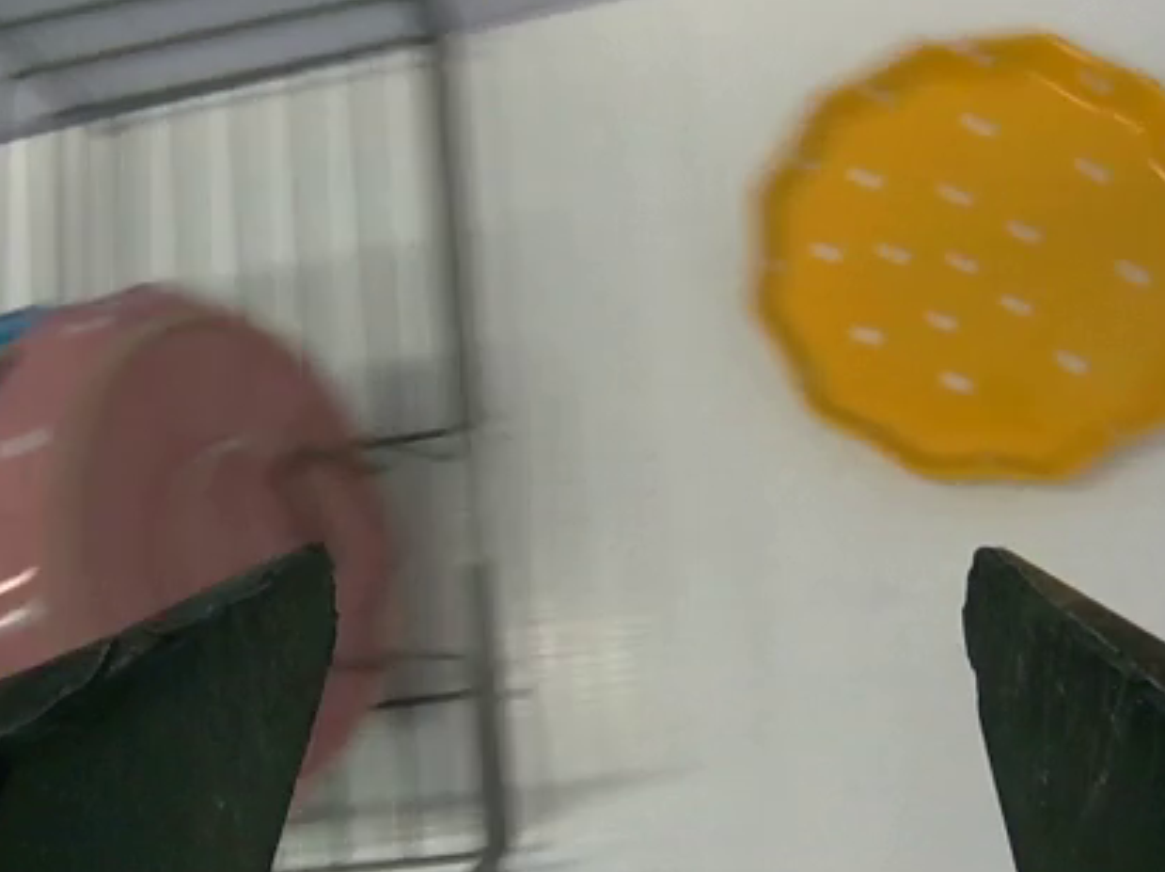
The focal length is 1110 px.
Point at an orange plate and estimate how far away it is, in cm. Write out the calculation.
Location: (994, 249)
Endpoints: (999, 35), (999, 478)
Size in pixels = 478 - 35 = 443 px
True size ≈ 19.8 cm
Depth = focal length · true size / size in pixels = 1110 · 19.8 / 443 = 49.6 cm
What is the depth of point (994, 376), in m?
0.465
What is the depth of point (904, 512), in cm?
46.6
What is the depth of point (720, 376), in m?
0.492
